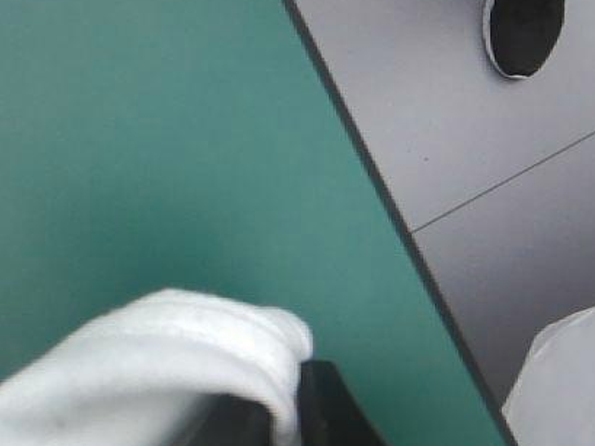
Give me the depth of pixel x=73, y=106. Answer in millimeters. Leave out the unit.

148

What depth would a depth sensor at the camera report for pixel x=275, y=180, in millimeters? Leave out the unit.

156

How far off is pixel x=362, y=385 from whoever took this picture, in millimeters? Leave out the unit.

156

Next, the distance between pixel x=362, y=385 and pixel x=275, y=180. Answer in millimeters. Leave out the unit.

48

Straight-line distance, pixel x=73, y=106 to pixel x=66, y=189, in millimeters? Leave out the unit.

17

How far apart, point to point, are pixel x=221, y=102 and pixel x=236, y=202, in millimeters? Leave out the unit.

22

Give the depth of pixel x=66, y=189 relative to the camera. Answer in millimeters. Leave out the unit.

147

